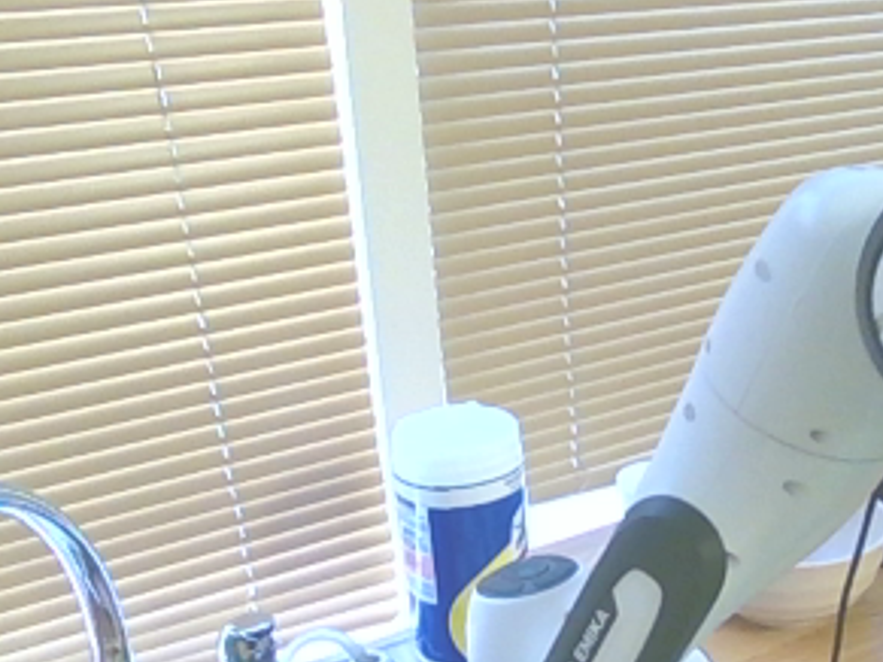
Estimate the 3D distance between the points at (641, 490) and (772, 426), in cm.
7.5
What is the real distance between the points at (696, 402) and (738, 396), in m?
0.023
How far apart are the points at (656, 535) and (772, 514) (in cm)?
5.5
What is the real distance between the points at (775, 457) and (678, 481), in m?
0.049
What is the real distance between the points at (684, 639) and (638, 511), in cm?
6.5
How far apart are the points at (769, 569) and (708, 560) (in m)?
0.036
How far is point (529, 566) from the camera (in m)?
0.770
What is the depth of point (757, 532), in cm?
55.8
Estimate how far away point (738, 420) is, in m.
0.549
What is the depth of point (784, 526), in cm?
55.9
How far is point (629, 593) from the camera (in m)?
0.579
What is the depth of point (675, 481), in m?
0.571
